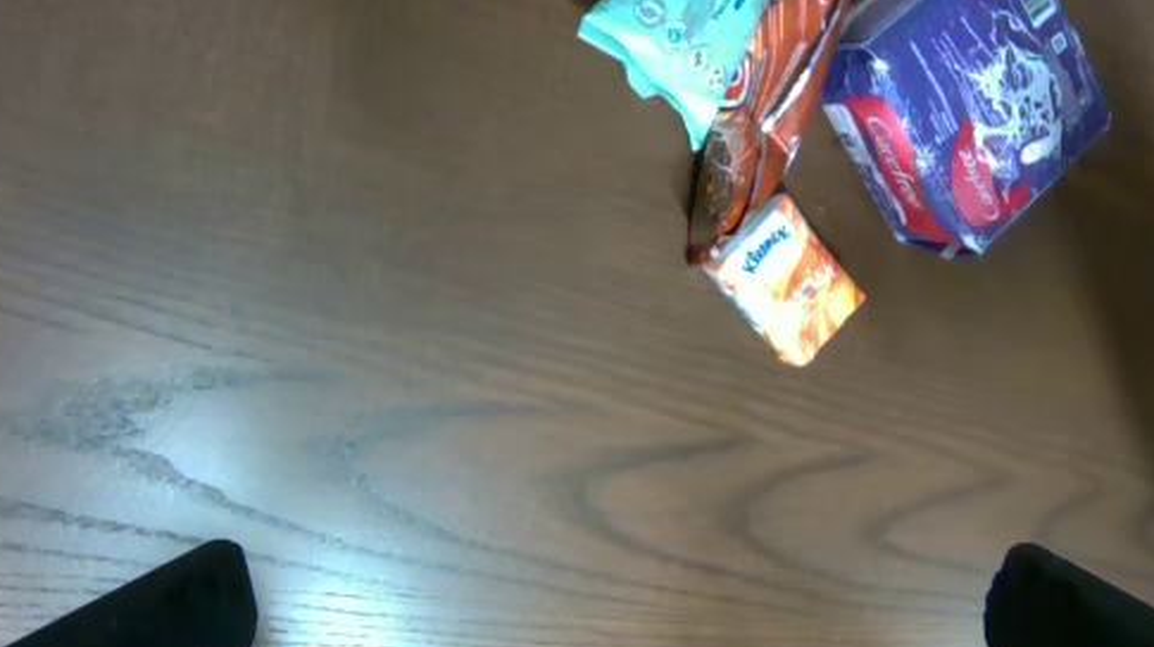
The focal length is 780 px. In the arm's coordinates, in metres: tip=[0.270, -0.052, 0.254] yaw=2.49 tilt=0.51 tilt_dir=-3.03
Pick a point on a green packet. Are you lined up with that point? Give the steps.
Green packet: at (676, 15)
Going straight down, the gripper lands at: (384, 325)
Gap right in the image ≈ 0.119 m
Gap up in the image ≈ 0.136 m
Image right, in the arm's axes = (cos(yaw), sin(yaw)) = (cos(2.49), sin(2.49)) = (-0.795, 0.606)
Image up, in the arm's axes = (-sin(yaw), cos(yaw)) = (-0.606, -0.795)
Move = gap right × image right + gap up × image up = 0.119 × (-0.795, 0.606) + 0.136 × (-0.606, -0.795) = (-0.177, -0.036) m
Target = tip + move = (0.270, -0.052) + (-0.177, -0.036) = (0.093, -0.088) m
Distance to move = √((-0.177)² + (-0.036)²) = 0.181 m
Lined up (within 0.02 m)? 0.181 ≥ 0.02, so no
